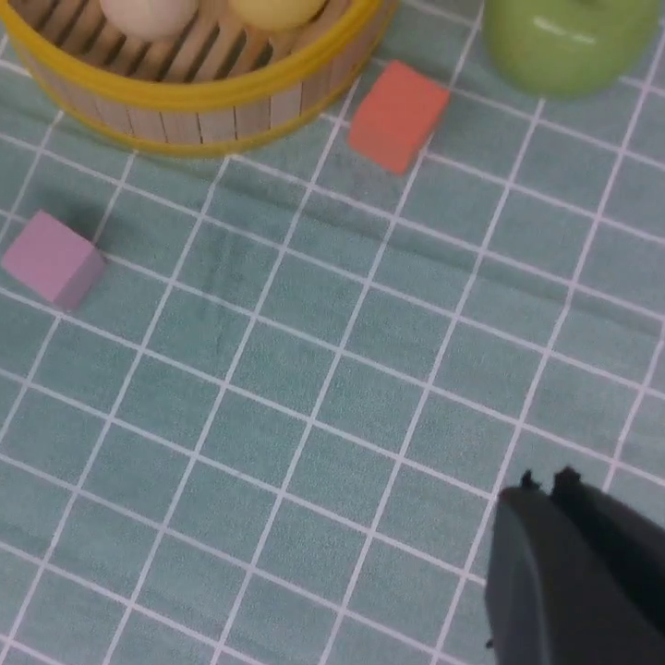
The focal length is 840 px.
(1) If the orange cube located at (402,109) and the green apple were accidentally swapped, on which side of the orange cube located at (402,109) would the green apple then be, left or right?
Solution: left
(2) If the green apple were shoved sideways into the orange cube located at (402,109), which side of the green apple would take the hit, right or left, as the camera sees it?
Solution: left
